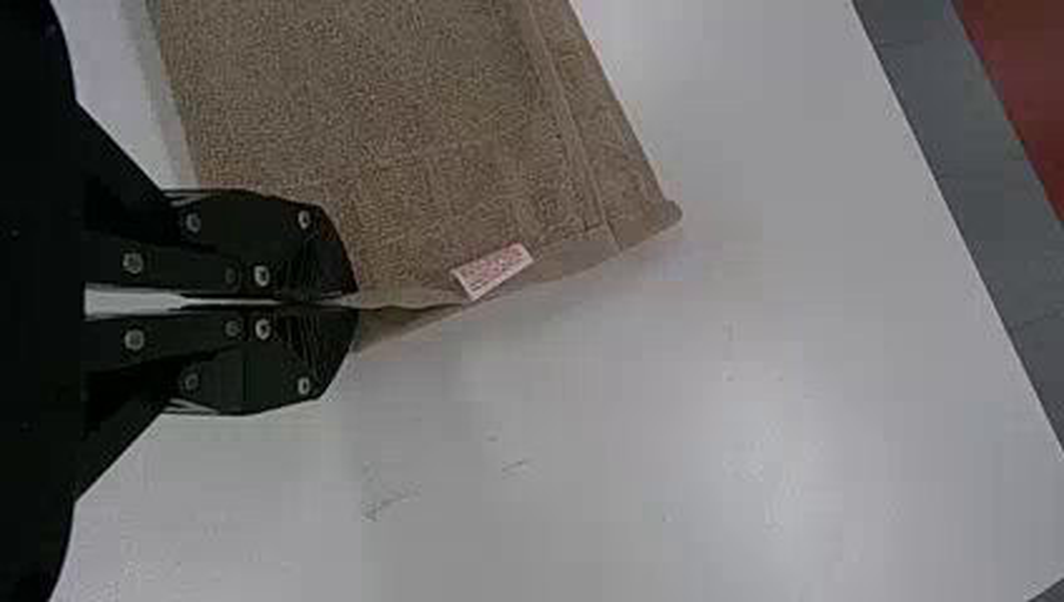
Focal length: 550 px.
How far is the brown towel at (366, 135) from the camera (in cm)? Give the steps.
Real span ~ 17.0 cm
Opposite edges: (220, 184), (596, 59)
Span in the image = sqrt((596 - 220)**2 + (184 - 59)**2) = 396 px
Depth = focal length * real span / span in the image = 550 * 17.0 / 396 = 23.6 cm
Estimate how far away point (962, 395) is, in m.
0.27
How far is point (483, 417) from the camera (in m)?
0.21
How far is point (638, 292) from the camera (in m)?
0.24
